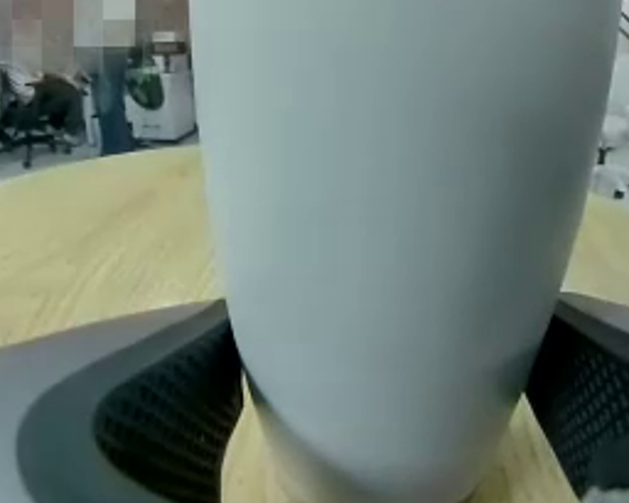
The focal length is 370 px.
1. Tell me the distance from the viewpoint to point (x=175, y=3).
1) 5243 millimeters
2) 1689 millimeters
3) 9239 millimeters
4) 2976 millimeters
4) 2976 millimeters
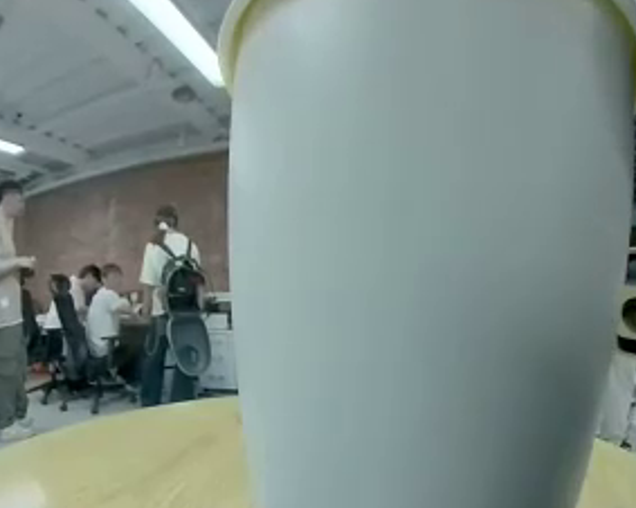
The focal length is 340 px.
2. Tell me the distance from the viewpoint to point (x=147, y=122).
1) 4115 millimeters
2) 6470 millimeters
1) 4115 millimeters
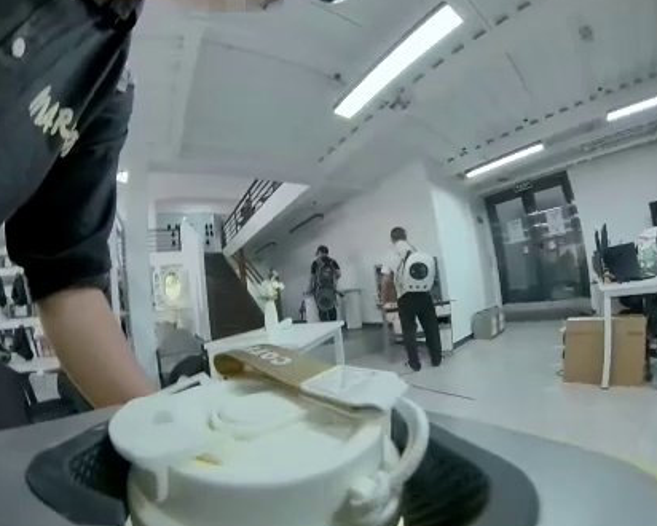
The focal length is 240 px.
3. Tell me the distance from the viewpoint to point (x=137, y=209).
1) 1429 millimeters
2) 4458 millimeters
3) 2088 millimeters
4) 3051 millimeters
3) 2088 millimeters
